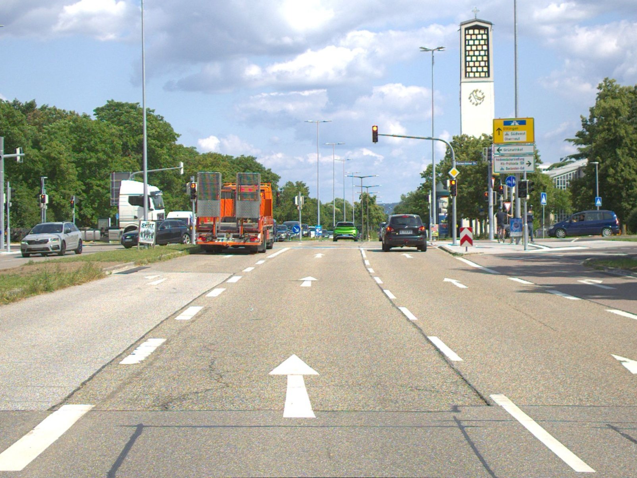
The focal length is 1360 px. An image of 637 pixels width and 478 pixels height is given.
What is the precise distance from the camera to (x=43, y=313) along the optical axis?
21.3 m

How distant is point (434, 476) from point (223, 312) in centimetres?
1391

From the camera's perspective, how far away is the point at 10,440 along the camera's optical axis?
9.36 meters

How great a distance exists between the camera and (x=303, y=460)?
28.5ft

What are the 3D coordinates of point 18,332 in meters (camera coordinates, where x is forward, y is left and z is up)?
(17.75, 3.90, -1.21)

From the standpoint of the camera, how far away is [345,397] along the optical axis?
11.8m

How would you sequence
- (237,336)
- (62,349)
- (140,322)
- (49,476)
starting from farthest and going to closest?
1. (140,322)
2. (237,336)
3. (62,349)
4. (49,476)

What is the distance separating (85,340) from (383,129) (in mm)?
51284

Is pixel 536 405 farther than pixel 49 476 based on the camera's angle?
Yes

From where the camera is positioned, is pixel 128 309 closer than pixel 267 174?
Yes

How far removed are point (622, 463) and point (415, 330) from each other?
10.2 metres

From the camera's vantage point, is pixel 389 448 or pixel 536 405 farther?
pixel 536 405

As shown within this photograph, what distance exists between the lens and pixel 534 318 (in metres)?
21.6

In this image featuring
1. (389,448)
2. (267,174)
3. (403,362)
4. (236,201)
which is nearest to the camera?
(389,448)

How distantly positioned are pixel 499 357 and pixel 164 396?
4.74m

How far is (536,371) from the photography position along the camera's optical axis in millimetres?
13904

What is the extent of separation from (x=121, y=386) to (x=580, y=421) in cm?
427

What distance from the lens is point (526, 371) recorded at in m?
13.8

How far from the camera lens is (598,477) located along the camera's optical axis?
8203 mm

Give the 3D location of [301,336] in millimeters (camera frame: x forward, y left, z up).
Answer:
(17719, 227, -1263)

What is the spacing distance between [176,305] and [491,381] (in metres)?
11.4

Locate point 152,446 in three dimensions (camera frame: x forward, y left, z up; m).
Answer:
(9.09, 1.10, -1.37)

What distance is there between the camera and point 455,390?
40.8ft
